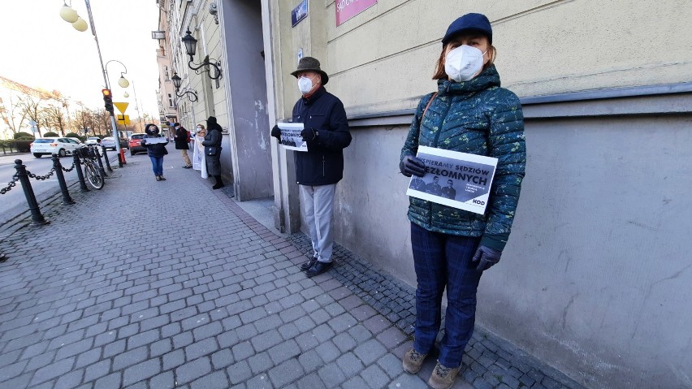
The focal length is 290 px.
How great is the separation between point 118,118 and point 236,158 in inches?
527

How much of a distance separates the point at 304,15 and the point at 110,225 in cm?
486

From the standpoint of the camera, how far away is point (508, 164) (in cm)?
146

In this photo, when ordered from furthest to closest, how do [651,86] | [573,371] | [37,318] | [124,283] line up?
[124,283]
[37,318]
[573,371]
[651,86]

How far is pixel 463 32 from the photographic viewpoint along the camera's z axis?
152 centimetres

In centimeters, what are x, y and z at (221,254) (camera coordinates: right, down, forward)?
(-168, 81, 394)

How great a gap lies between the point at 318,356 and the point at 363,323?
0.50 meters

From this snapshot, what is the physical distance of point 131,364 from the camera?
7.07 feet

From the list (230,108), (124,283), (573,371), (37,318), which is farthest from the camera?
(230,108)

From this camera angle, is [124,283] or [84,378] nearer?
[84,378]

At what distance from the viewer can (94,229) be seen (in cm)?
500

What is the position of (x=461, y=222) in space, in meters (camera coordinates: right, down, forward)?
(0.66, 0.16, 1.67)

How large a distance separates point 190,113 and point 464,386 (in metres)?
16.4

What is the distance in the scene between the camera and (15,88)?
38.7 metres

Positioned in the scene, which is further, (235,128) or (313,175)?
(235,128)

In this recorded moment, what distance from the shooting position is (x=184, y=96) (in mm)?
15734

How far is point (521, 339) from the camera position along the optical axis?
2.17 m

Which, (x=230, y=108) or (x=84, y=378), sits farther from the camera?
(x=230, y=108)

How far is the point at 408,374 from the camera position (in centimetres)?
205

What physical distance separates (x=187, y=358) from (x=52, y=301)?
192 centimetres

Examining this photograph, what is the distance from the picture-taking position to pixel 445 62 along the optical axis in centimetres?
165

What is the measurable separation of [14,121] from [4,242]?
172ft

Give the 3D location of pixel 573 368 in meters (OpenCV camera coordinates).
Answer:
(1.51, 1.15, 1.94)
